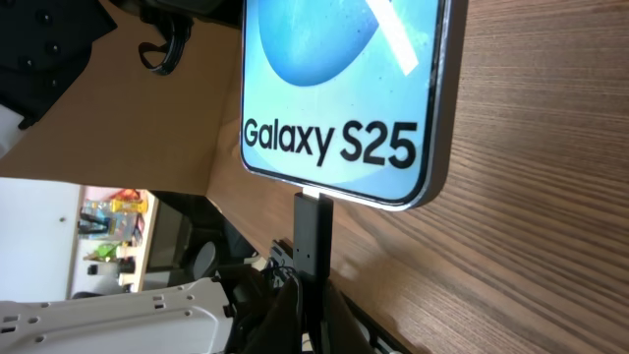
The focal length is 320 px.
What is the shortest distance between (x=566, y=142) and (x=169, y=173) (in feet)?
2.602

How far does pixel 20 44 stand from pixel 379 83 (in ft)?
0.610

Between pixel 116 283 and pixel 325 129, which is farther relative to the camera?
pixel 116 283

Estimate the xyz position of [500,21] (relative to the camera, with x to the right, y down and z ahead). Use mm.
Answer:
(181, -148, 301)

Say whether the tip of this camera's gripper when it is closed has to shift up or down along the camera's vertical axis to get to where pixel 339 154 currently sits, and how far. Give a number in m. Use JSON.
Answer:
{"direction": "up", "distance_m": 0.040}

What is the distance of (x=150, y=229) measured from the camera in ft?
6.124

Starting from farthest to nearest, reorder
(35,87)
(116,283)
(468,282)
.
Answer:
(116,283) → (468,282) → (35,87)

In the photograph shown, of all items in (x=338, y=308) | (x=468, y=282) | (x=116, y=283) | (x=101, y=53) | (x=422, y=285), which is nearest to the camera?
(x=338, y=308)

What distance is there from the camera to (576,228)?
0.242 m

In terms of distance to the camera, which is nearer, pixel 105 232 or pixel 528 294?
pixel 528 294

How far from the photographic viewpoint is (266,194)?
616mm

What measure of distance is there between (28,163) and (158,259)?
1.698 m

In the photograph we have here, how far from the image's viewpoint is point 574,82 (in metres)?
0.251

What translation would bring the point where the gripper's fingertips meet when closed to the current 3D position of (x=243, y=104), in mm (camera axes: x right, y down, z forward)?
(-22, -58, 9)

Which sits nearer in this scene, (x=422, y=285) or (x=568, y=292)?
(x=568, y=292)

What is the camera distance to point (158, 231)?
2.130 metres

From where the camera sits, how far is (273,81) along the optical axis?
91mm

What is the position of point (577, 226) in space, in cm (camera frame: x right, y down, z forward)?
(20.4, 3.9, 24.2)

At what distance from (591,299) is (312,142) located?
0.897 feet

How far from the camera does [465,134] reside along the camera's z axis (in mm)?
318

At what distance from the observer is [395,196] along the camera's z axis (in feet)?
0.210

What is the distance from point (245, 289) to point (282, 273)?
0.459 feet

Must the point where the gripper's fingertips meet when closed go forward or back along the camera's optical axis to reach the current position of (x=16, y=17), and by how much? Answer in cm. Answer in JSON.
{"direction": "forward", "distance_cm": 5.4}

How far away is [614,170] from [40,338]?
44.3 cm

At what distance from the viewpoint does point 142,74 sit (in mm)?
718

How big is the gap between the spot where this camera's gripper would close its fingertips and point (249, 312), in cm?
26.8

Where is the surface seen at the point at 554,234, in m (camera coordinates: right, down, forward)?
(0.195, 0.047, 0.252)
